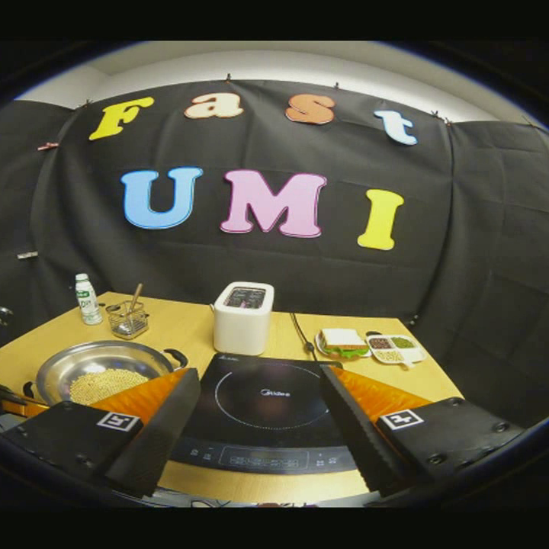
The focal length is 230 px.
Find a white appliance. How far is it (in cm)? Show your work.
Position in the image: (242, 306)
Opposite edges: (214, 314), (269, 321)
Apparent size = sqrt((269 - 214)^2 + (321 - 314)^2) = 55 px
Actual size: about 11.6 cm
Distance = focal length * actual size / apparent size = 230 * 11.6 / 55 = 48.5 cm
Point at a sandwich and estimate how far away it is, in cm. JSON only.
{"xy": [340, 344], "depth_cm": 49.6}
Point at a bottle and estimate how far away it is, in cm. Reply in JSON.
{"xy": [83, 287], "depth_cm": 50.1}
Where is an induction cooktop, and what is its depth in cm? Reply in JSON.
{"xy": [259, 429], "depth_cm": 26.8}
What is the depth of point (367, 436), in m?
0.064
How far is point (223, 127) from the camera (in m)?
0.611
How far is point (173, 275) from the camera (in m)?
0.862
